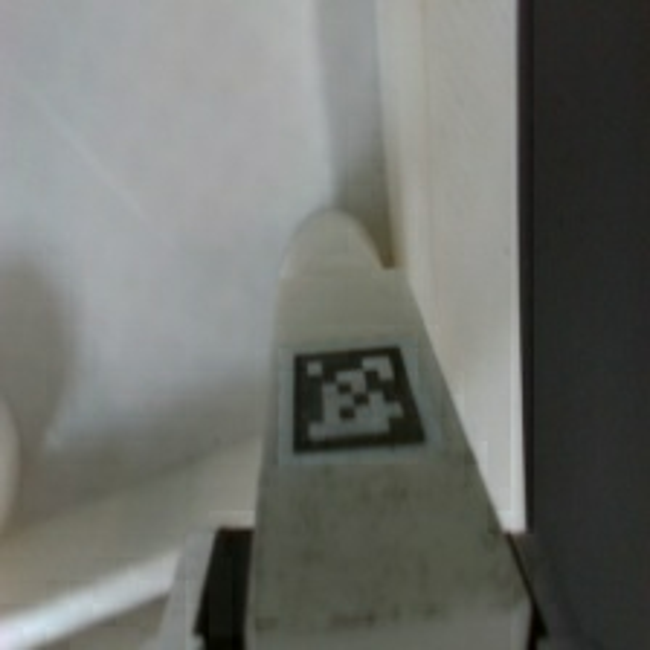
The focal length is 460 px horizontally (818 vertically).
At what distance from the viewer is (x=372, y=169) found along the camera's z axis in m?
0.13

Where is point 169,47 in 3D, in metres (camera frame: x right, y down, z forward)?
(-0.042, -0.041, 0.122)

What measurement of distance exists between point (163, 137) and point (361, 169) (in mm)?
55

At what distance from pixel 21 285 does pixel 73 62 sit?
1.58 inches

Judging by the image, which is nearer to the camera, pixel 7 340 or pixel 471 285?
pixel 471 285

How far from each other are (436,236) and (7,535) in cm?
14.3

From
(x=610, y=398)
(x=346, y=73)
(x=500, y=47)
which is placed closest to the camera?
(x=500, y=47)

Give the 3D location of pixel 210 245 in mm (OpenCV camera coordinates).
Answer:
(-35, -12, 133)

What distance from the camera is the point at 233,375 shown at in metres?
0.14

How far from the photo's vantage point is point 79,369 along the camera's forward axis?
0.452 ft

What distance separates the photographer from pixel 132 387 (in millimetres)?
140

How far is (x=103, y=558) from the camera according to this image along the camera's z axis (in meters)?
0.14

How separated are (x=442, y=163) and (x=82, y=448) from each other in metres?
0.12

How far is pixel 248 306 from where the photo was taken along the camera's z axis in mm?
138

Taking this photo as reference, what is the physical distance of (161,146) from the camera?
0.13 m

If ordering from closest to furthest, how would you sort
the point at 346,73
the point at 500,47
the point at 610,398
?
the point at 500,47 → the point at 346,73 → the point at 610,398

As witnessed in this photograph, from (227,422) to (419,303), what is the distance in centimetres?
6.5

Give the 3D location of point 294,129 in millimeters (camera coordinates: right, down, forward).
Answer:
(-10, -30, 129)

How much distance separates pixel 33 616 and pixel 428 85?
13.5cm

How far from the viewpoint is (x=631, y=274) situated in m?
0.15

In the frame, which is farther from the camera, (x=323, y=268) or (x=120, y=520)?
(x=120, y=520)

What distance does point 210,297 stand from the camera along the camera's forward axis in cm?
13.6
